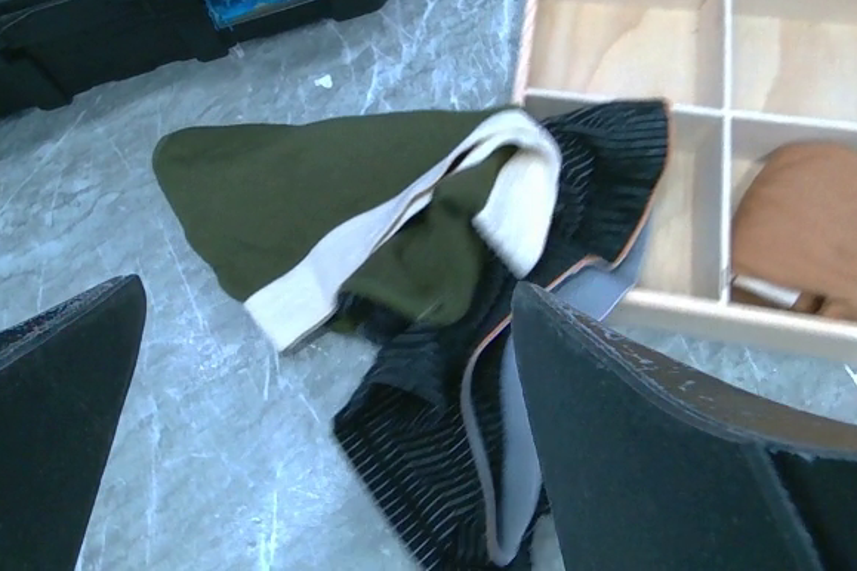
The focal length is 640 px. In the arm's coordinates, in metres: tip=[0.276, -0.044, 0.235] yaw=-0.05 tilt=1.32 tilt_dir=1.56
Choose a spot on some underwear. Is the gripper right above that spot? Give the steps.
Underwear: pixel (438, 440)
Going straight down, the gripper lands at: (384, 402)
Offset right in the picture ≈ 0.024 m
Offset up in the picture ≈ -0.016 m
Picture right, in the arm's axes = (cos(yaw), sin(yaw)) = (cos(-0.05), sin(-0.05)) = (0.999, -0.050)
Picture up, in the arm's axes = (-sin(yaw), cos(yaw)) = (0.050, 0.999)
Move = offset right × picture right + offset up × picture up = 0.024 × (0.999, -0.050) + (-0.016) × (0.050, 0.999) = (0.023, -0.017) m
New position = tip + move = (0.276, -0.044) + (0.023, -0.017) = (0.299, -0.061) m
Length of the move = √(0.023² + (-0.017)²) = 0.029 m
Lined up (within 0.02 m)? 0.029 ≥ 0.02, so no
